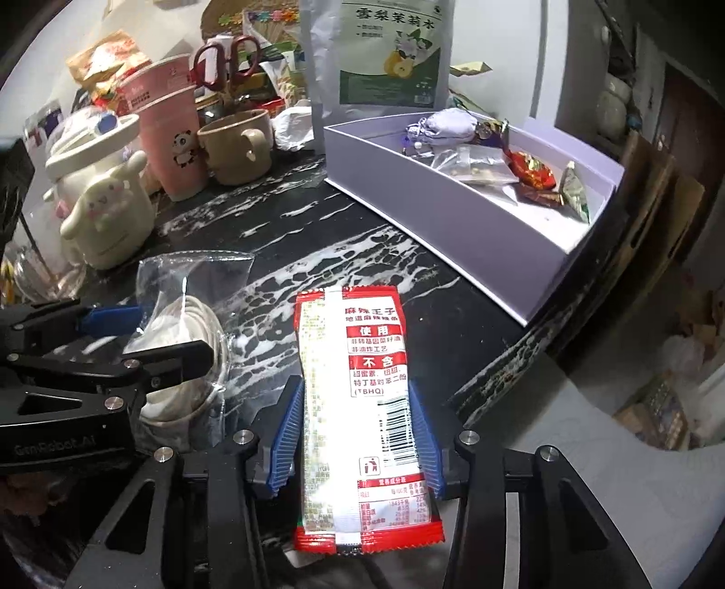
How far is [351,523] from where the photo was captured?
0.08 meters

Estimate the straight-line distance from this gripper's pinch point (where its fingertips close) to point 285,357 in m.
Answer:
0.04

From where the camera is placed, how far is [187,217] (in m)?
0.24

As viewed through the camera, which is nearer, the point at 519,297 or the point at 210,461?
the point at 210,461

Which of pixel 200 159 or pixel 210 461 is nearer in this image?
pixel 210 461

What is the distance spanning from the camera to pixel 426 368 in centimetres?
13.6

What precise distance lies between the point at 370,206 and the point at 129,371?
0.662 feet

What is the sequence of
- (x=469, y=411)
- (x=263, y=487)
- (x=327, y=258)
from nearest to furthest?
(x=263, y=487) → (x=469, y=411) → (x=327, y=258)

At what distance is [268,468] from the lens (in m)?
0.07

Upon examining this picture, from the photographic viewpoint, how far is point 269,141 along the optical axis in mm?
259

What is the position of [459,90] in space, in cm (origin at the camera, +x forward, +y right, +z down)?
(43.7, 22.3, -47.5)

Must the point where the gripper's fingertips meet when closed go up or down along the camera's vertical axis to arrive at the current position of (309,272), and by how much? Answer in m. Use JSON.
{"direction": "up", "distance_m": 0.060}

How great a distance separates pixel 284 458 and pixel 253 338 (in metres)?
0.09

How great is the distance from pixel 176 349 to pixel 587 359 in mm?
905

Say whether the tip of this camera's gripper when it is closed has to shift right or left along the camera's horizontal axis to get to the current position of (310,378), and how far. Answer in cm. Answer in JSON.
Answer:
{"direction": "left", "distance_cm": 2.2}

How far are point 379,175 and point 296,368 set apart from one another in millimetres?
146

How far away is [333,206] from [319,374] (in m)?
0.16

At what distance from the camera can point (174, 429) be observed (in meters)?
0.11

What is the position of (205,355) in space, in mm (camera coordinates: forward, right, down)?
(119, -73, 22)

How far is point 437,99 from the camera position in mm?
279

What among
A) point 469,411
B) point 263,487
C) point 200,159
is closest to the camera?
point 263,487

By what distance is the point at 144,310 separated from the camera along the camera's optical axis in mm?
141

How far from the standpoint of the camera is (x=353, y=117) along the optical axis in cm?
27.2

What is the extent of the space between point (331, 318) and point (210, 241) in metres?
0.15

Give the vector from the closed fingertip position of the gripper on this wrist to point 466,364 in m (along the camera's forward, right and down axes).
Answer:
(0.007, 0.056, -0.008)

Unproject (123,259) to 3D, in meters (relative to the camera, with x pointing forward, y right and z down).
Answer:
(0.197, -0.225, -0.048)

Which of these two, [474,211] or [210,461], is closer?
[210,461]
